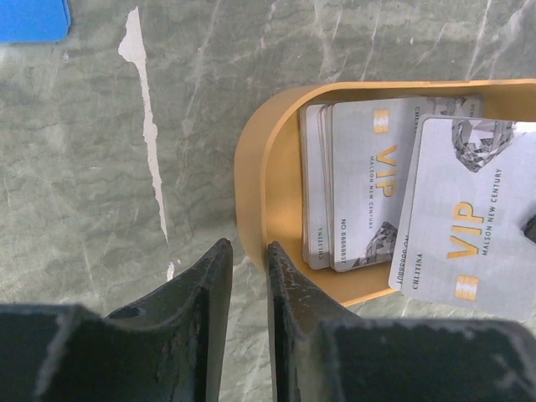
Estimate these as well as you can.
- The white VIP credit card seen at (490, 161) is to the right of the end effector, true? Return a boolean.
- True
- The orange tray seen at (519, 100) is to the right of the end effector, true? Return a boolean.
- True
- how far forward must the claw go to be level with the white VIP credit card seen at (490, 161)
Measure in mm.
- 31 mm
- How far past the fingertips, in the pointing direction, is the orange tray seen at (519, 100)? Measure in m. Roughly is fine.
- 0.10 m
